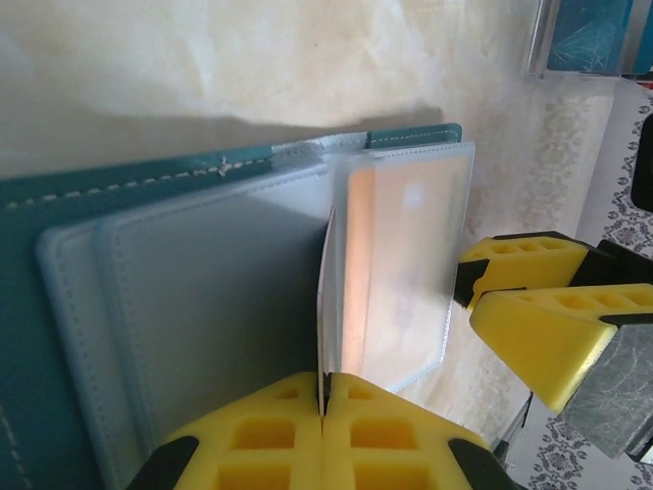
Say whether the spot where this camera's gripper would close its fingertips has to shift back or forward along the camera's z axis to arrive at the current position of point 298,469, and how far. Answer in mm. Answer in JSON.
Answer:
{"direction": "back", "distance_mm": 39}

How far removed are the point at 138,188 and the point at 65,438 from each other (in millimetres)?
46

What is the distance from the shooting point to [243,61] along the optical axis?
83 millimetres

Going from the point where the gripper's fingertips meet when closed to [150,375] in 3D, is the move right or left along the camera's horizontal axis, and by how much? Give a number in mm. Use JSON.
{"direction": "left", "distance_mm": 34}

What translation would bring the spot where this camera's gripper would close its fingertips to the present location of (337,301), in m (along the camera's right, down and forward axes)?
(0.004, -0.019, 0.021)

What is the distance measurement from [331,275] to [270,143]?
1.46 inches

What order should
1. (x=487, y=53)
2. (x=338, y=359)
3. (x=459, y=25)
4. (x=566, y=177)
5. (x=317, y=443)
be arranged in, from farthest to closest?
(x=566, y=177), (x=487, y=53), (x=459, y=25), (x=338, y=359), (x=317, y=443)

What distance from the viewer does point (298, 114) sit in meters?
0.099

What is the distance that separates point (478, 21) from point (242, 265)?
15.4 centimetres

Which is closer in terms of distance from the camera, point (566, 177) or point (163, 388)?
point (163, 388)

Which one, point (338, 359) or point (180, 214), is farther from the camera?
point (338, 359)

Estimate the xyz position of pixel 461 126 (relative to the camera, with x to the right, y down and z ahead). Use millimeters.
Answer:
(64, -55, 180)

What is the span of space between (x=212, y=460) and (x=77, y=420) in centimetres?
3.1

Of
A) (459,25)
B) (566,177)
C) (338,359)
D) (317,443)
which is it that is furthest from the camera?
(566,177)

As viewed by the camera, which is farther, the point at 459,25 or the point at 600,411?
the point at 459,25

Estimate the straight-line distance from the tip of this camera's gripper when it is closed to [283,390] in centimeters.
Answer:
1.7

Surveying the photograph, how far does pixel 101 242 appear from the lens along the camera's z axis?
0.213 ft

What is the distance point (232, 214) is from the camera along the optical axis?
0.264 ft

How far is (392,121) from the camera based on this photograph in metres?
0.133

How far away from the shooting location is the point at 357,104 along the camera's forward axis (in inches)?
4.58

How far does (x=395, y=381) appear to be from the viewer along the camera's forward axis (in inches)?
6.12

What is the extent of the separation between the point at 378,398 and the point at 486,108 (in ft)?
0.570

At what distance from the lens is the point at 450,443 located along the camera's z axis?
0.200ft

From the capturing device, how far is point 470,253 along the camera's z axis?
0.175m

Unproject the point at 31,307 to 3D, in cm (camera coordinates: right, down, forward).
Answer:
(-4.5, 0.9, 6.1)

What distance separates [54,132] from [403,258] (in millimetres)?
103

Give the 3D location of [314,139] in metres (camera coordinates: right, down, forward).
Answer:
(-0.001, -0.028, 0.105)
